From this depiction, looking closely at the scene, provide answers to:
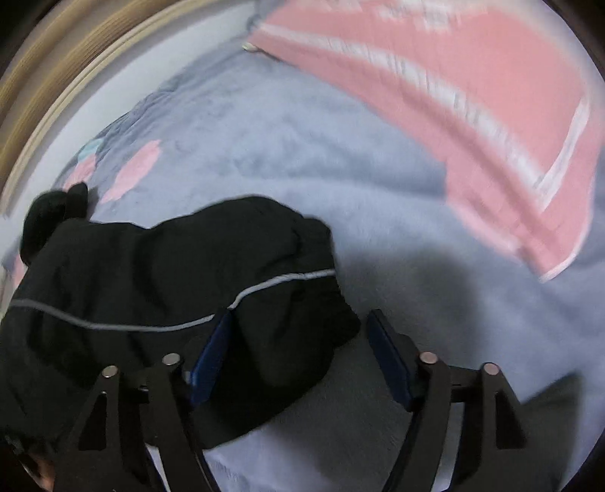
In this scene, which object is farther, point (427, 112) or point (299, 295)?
point (427, 112)

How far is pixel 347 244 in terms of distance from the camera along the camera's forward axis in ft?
0.504

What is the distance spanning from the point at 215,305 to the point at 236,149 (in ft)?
0.634

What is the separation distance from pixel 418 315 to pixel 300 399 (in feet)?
0.274

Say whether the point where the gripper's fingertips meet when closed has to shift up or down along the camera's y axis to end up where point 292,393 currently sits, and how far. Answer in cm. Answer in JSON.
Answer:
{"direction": "down", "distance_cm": 3.8}

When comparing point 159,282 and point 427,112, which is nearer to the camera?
point 159,282

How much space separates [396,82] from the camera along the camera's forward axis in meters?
0.175

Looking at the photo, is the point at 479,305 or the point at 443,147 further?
the point at 443,147

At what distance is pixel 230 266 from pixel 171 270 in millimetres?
45

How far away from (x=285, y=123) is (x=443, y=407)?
0.922ft

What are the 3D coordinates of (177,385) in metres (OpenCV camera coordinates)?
(-0.044, 0.046, 0.063)

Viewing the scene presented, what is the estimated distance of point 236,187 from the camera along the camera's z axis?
0.695 feet

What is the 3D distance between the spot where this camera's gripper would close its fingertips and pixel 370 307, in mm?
39

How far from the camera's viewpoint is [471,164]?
13.6 cm

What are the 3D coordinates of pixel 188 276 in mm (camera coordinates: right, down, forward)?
(-72, 14, 134)

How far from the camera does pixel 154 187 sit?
0.268 m

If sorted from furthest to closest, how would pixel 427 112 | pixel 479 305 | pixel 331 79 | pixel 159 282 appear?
pixel 331 79, pixel 427 112, pixel 159 282, pixel 479 305

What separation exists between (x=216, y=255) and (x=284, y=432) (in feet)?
0.378

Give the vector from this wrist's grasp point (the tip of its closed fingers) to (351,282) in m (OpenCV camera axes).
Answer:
(0.029, -0.019, 0.011)

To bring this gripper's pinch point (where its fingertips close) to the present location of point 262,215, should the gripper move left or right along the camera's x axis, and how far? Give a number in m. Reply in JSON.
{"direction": "left", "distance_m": 0.026}

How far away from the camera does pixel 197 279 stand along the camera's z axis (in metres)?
0.132

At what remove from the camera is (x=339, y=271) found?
0.146 metres

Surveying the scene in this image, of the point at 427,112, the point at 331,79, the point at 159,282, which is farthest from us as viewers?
the point at 331,79

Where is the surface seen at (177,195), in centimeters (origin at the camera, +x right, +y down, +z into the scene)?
(-14.7, -6.8, 24.0)

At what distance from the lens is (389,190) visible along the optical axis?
0.166 m

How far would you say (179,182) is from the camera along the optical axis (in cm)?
25.2

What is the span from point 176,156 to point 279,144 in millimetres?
179
